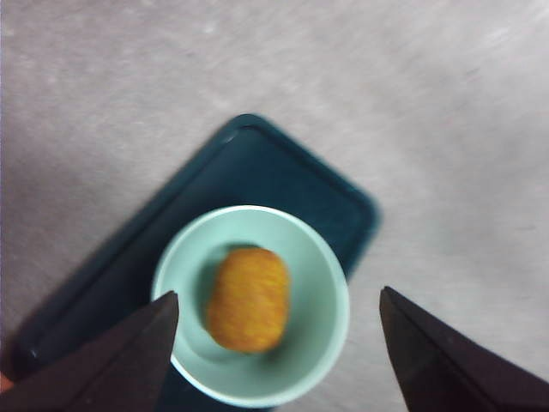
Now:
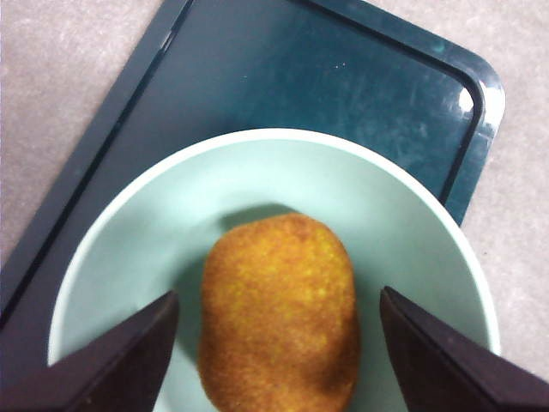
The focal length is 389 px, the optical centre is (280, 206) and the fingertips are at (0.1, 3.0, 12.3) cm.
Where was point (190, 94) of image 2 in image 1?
[221, 184]
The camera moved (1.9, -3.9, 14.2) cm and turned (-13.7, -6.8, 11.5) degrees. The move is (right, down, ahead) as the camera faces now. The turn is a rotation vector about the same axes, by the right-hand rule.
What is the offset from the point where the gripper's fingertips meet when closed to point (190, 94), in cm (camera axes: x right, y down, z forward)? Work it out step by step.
In image 1: (221, 184)
Lens distortion: small
With the camera's turn undone = (221, 184) rotated by (13.7, 6.8, -11.5) degrees = (253, 97)
Parallax in x = 253 − 190 = 63 px
Pixels from centre = 253 − 280 = -27 px
Depth = (focal length × move right − pixels from centre × move ahead) / parallax = (389 × 1.9 − (-27) × 14.2) / 63 = (739.1 − (-383.4)) / 63 = 1122.5 / 63 = 17.8 cm
Right of the camera = (x − centre x) × depth / focal length = (190 − 280) × 17.8 / 389 = -4.1 cm
Down from the camera = (y − centre y) × depth / focal length = (94 − 206) × 17.8 / 389 = -5.1 cm
Offset = (right, down, depth) − fingertips = (-4.1, -5.1, 17.8) − (0.1, 3.0, 12.3) = (-4.2, -8.1, 5.5) cm
Is that point where the fingertips would close? no
